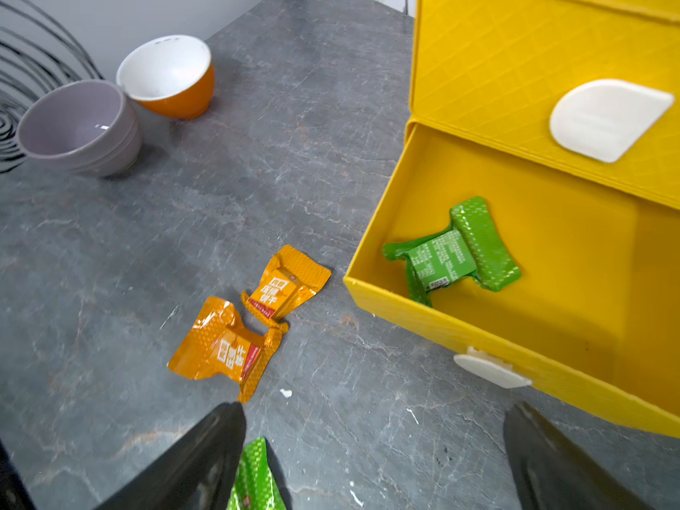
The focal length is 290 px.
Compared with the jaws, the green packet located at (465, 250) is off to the right.
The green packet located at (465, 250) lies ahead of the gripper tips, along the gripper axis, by 122 millimeters.
